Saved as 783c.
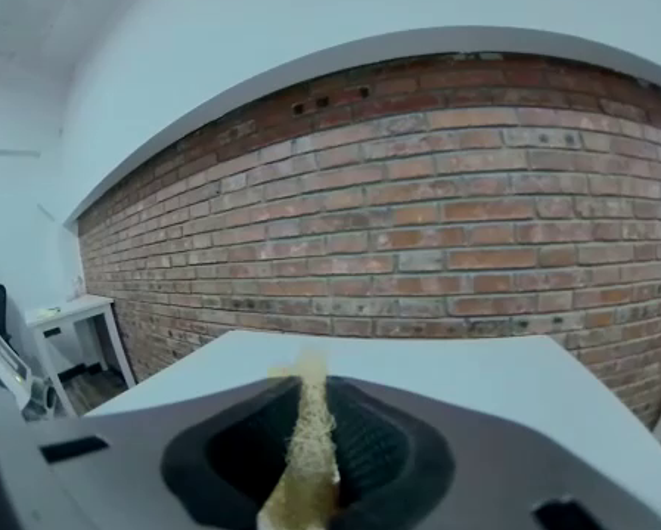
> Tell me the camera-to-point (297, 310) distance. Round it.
0.66 m
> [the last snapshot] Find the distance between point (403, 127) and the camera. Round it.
0.49 m
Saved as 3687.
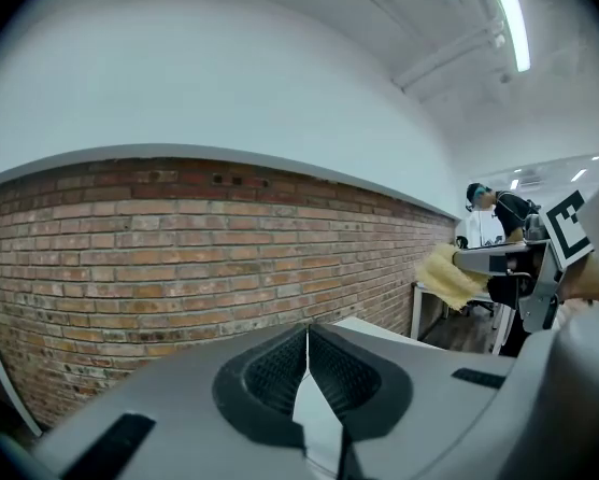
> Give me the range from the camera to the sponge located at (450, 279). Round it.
0.18 m
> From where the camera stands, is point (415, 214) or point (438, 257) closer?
Point (438, 257)
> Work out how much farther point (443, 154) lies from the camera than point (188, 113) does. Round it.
1.29 m
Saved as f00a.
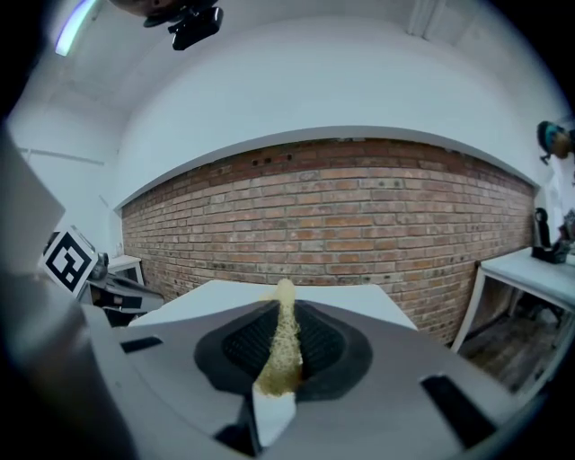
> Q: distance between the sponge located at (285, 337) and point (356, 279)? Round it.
0.63 m
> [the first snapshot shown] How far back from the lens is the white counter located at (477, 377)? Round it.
0.31 m
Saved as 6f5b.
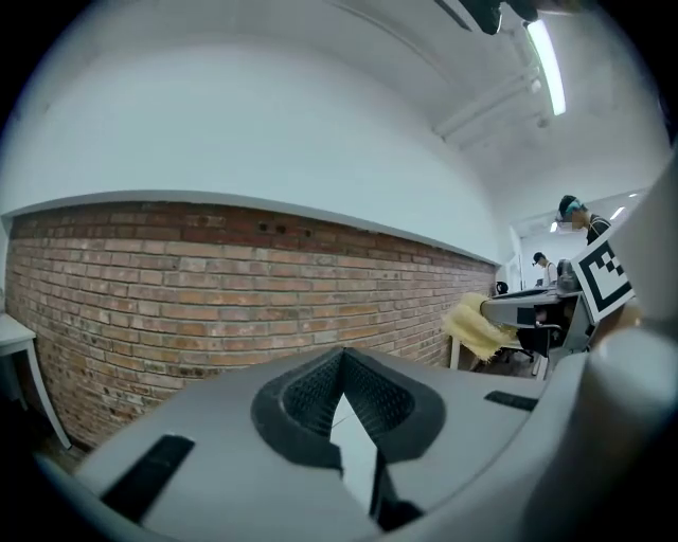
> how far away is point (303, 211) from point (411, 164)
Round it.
0.86 m
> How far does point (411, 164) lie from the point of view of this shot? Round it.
0.92 m
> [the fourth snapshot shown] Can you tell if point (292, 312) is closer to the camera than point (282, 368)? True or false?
False
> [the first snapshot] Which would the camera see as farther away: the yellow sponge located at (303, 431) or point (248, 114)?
Point (248, 114)
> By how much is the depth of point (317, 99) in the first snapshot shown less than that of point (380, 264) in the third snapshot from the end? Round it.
0.44 m
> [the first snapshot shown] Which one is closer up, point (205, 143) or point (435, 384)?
Point (435, 384)
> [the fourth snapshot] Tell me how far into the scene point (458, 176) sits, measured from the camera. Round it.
1.35 m
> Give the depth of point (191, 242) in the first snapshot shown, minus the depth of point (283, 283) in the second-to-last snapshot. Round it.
0.64 m
